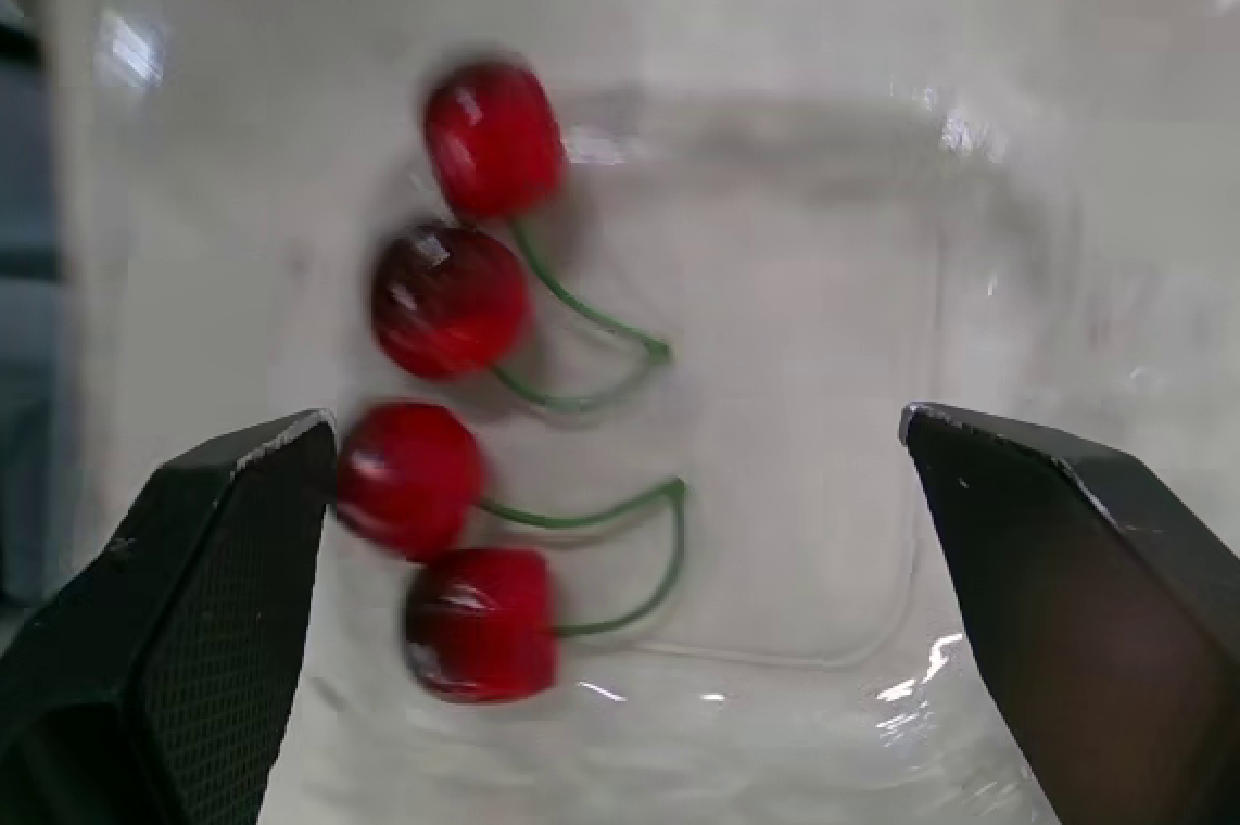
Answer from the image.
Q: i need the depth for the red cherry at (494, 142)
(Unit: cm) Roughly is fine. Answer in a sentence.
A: The distance from the camera to the red cherry at (494, 142) is 15 centimetres.
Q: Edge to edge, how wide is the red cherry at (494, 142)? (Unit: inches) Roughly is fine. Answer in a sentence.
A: The width across the red cherry at (494, 142) works out to 1 inch.
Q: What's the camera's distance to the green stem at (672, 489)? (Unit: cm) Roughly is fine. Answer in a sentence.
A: The distance from the camera to the green stem at (672, 489) is 17 centimetres.
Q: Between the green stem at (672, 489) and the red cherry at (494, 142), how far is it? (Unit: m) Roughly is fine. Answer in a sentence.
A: In the real scene, the red cherry at (494, 142) and the green stem at (672, 489) are separated by 0.08 metres, point to point.
